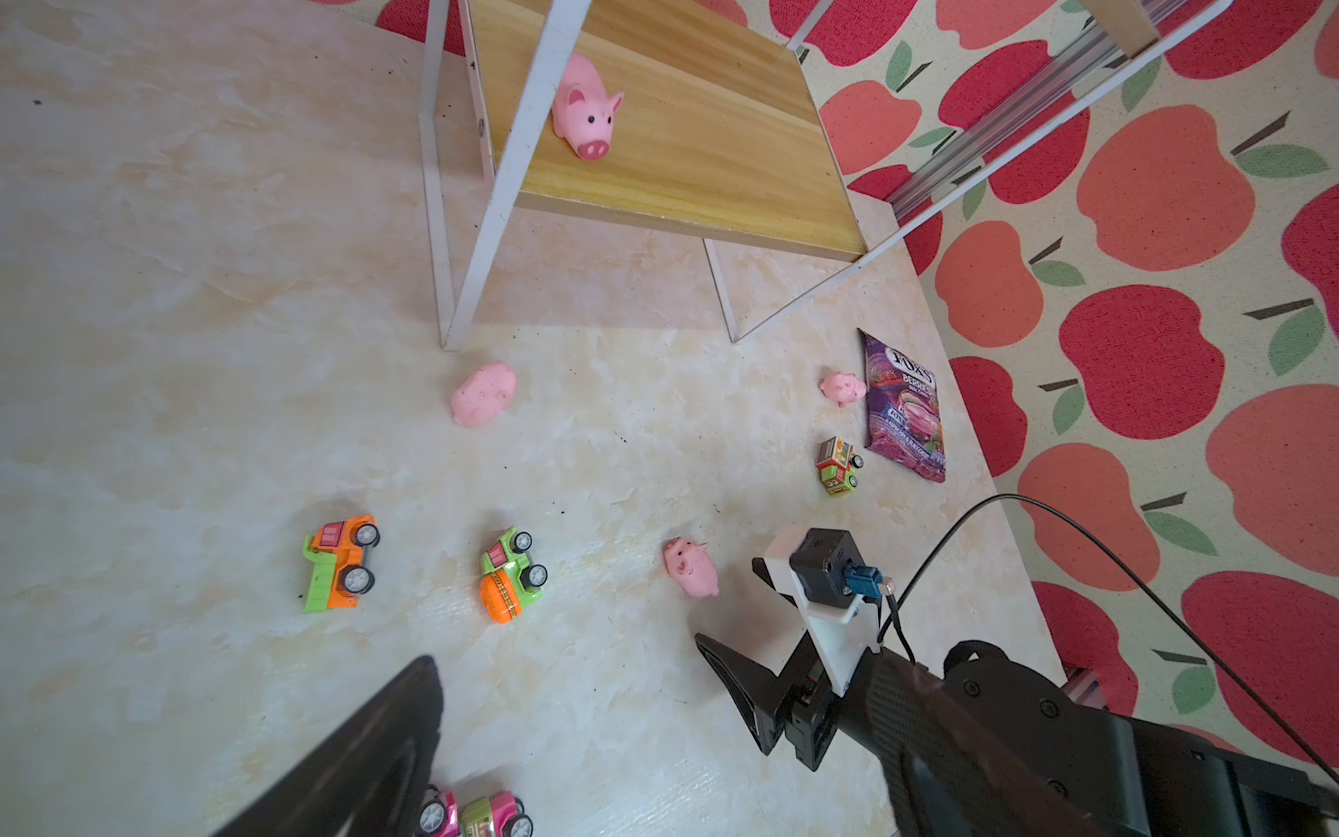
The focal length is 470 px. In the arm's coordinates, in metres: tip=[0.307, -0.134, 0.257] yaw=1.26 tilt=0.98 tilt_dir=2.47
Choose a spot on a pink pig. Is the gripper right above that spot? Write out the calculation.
Pink pig: pixel (583, 106)
Going straight down, the gripper lands at: (468, 651)
Error right in the image: about -0.010 m (as if seen from straight overhead; perspective puts the point's pixel right of the landing spot)
Error up in the image: about 0.229 m
Image right, in the arm's axes = (cos(yaw), sin(yaw)) = (cos(1.26), sin(1.26)) = (0.306, 0.952)
Image up, in the arm's axes = (-sin(yaw), cos(yaw)) = (-0.952, 0.306)
Move = error right * image right + error up * image up = -0.010 * (0.306, 0.952) + 0.229 * (-0.952, 0.306) = (-0.221, 0.061) m
New position = tip + move = (0.307, -0.134) + (-0.221, 0.061) = (0.086, -0.073) m
Length of the move = sqrt((-0.221)^2 + 0.061^2) = 0.229 m
Lined up (within 0.02 m)? 0.229 >= 0.02, so no
